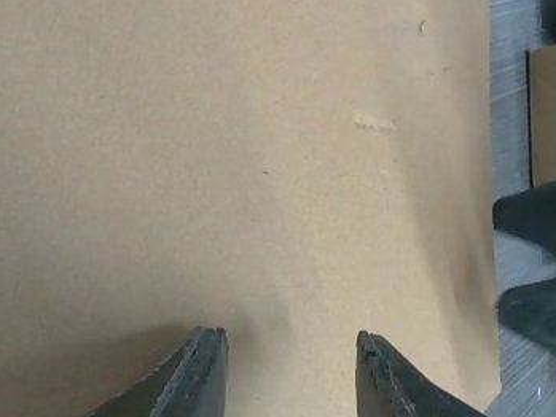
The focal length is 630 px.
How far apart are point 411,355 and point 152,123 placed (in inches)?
4.41

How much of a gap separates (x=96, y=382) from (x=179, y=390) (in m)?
0.038

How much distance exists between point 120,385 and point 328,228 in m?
0.075

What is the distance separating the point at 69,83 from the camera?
0.448 ft

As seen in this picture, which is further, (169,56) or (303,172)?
(303,172)

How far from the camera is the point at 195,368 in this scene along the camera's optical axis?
0.375ft

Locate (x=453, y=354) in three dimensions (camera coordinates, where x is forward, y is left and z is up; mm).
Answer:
(214, -62, -51)

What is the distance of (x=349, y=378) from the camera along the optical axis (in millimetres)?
182

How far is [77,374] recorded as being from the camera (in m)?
0.130

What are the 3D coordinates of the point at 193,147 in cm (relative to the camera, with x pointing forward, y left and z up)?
(15.4, 2.0, 1.5)

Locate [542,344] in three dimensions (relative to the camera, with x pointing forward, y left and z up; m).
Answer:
(0.198, -0.087, -0.044)

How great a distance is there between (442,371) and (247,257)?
9.1 cm

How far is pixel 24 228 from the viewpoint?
0.416ft

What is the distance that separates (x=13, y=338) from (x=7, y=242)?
0.062ft

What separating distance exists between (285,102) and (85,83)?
5.7 centimetres

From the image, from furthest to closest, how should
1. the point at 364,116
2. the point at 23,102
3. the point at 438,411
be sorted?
the point at 364,116
the point at 23,102
the point at 438,411

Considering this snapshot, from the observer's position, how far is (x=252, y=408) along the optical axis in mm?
159

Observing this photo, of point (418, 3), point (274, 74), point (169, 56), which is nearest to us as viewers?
point (169, 56)

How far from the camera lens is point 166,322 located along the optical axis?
145mm

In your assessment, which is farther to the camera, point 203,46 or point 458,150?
point 458,150

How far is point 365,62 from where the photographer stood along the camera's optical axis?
197 mm

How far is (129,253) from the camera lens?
0.141 meters

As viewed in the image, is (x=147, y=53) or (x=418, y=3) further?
(x=418, y=3)
